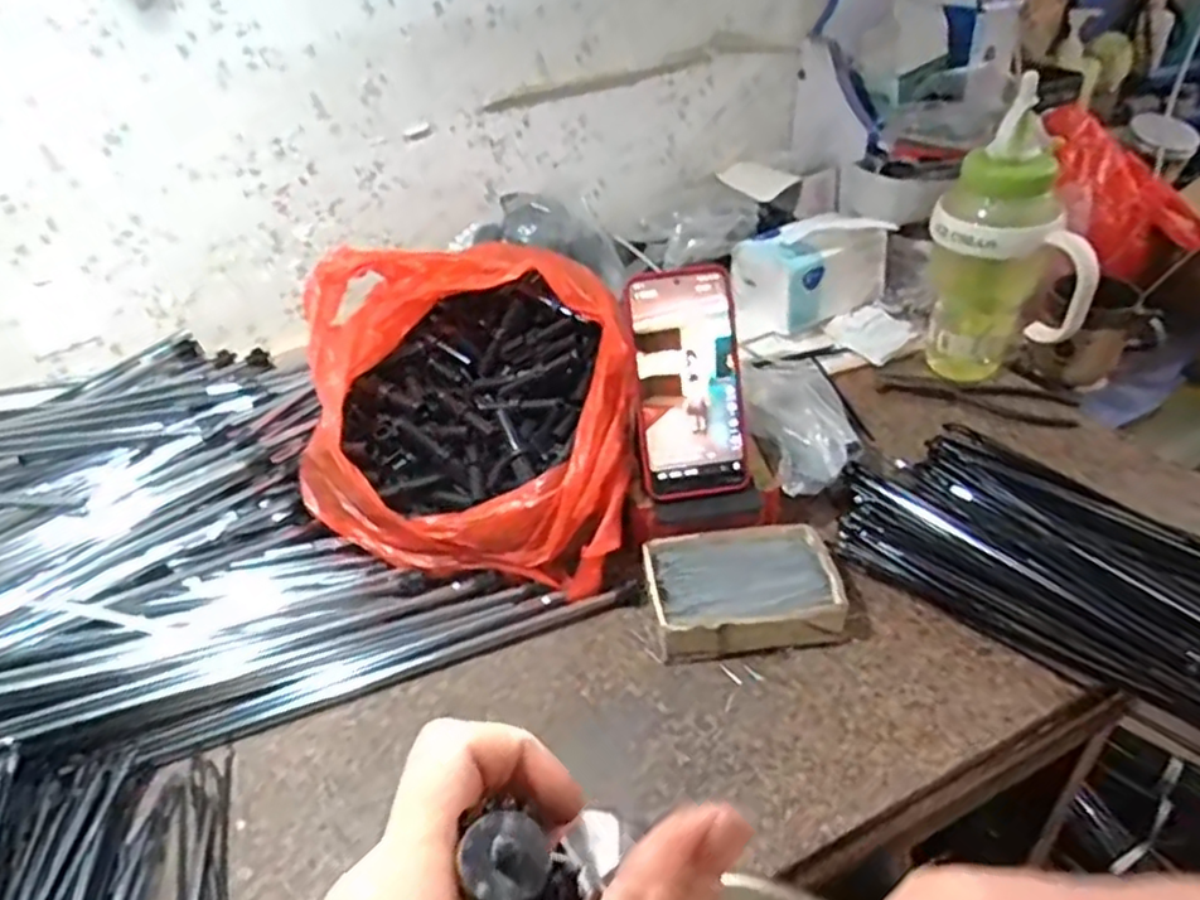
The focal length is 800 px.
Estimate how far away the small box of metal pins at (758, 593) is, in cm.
57.3
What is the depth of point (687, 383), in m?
0.58
